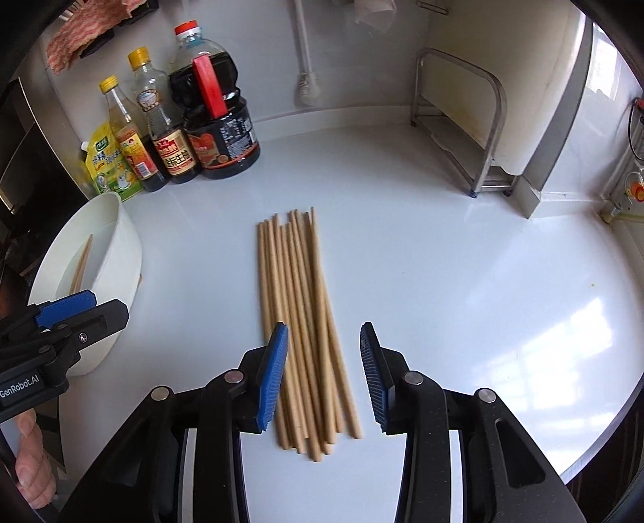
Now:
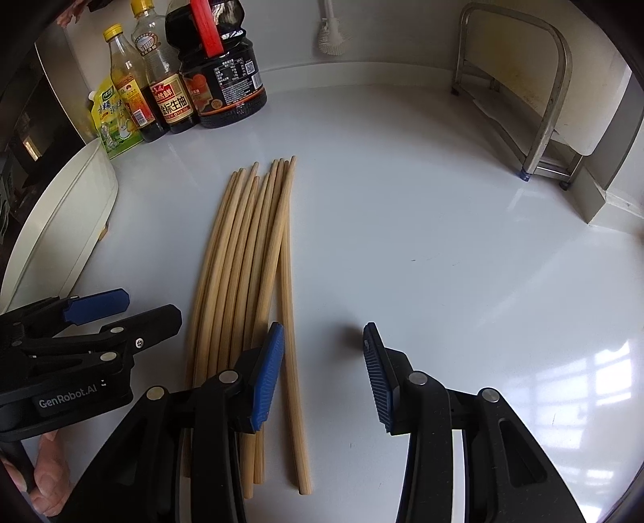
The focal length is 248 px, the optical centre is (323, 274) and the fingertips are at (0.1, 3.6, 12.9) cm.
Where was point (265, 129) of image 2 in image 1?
[264, 179]
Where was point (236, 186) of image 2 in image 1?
[268, 236]
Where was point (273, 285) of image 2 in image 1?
[325, 316]
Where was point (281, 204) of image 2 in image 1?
[315, 250]
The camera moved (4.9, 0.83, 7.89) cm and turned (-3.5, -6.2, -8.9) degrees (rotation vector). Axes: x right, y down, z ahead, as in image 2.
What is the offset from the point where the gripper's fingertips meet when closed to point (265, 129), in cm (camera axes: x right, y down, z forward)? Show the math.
In image 1: (264, 179)
Lens distortion: too large to triangulate
Estimated depth ≈ 24.2 cm
Right of the camera ≈ -6.6 cm
Down from the camera ≈ -16.5 cm
Offset = (right, down, depth) − fingertips = (-6.6, -16.5, 24.2) − (0.1, 3.6, 12.9) = (-6.7, -20.1, 11.3) cm
If I closed now, would that point be between the fingertips? no
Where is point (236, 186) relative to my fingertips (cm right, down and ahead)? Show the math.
In image 1: (268, 236)
Lens distortion: too large to triangulate
Estimated depth ≈ 18.6 cm
Right of the camera ≈ -7.2 cm
Down from the camera ≈ -7.3 cm
Offset = (right, down, depth) − fingertips = (-7.2, -7.3, 18.6) − (0.1, 3.6, 12.9) = (-7.3, -10.9, 5.7) cm
If I closed now, would that point be between the fingertips? no
